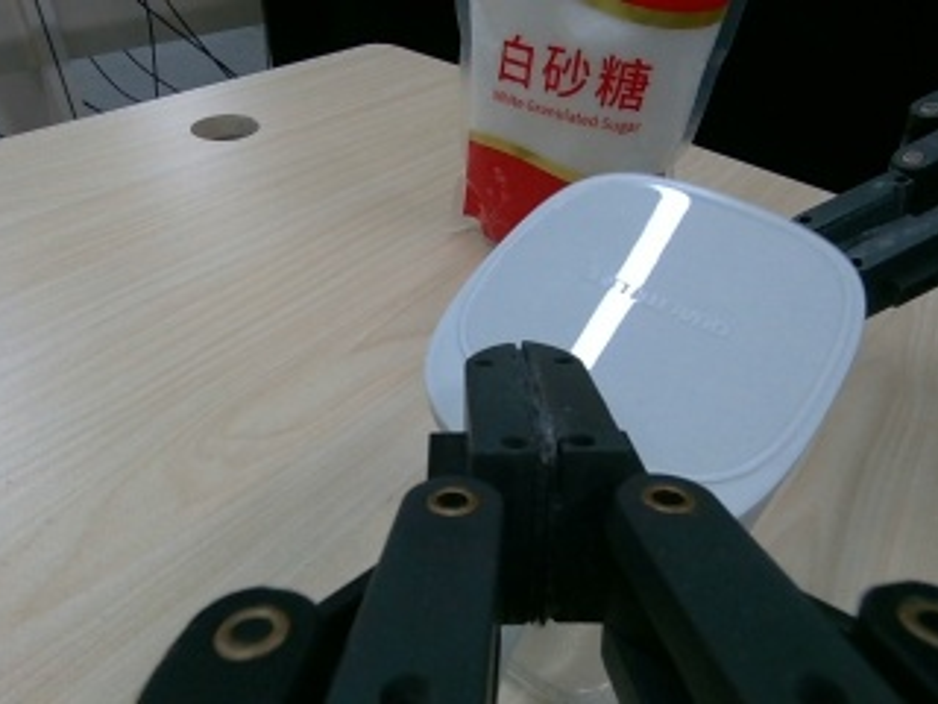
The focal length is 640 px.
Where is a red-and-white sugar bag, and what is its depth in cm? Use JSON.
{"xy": [587, 101], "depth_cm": 28.9}
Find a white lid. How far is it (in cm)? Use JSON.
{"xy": [669, 312], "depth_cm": 13.4}
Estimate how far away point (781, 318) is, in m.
0.132
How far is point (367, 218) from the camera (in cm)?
38.7
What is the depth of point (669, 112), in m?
0.292
